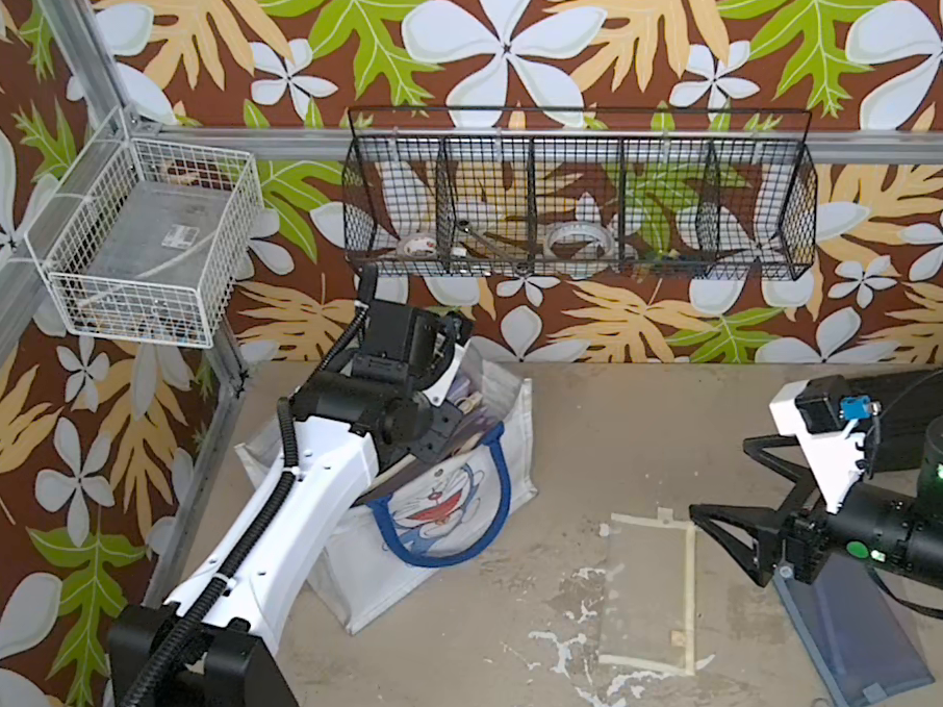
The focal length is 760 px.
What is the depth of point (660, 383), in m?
1.23
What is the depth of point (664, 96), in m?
0.92
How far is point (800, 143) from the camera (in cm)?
93.4
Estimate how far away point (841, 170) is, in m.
1.00
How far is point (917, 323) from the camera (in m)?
1.19
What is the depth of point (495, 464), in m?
0.90
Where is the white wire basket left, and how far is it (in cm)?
(153, 231), 88.1 cm
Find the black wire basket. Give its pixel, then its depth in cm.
(447, 191), 98.6 cm
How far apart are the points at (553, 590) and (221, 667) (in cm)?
58.3
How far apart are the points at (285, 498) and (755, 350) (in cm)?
91.3
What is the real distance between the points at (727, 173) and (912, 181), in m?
0.26
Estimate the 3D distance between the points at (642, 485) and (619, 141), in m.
0.46
